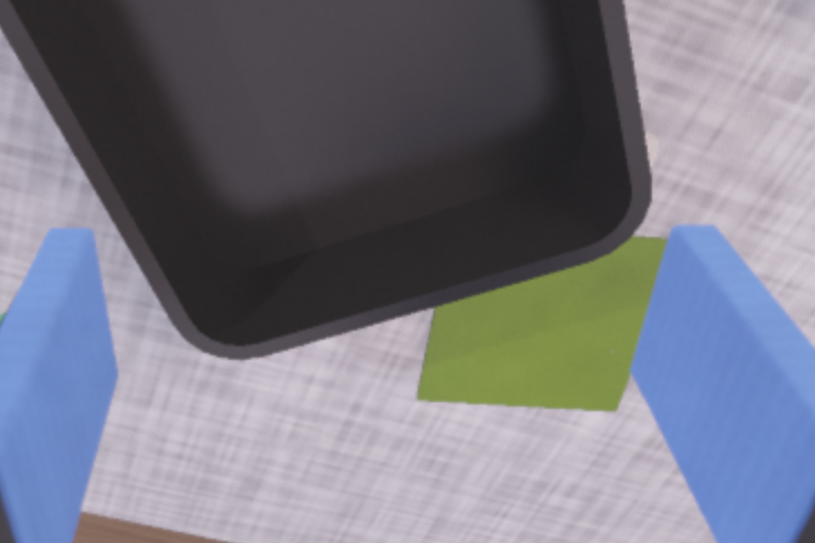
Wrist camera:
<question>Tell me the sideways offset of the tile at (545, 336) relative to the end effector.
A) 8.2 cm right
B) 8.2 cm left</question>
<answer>A) 8.2 cm right</answer>
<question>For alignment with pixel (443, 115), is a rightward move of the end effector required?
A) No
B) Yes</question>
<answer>B) Yes</answer>
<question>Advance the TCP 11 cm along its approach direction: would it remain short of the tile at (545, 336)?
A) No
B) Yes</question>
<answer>B) Yes</answer>
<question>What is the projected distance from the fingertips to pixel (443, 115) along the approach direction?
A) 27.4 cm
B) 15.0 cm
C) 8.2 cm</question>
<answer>B) 15.0 cm</answer>
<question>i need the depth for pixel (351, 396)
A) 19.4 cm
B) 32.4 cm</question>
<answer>B) 32.4 cm</answer>
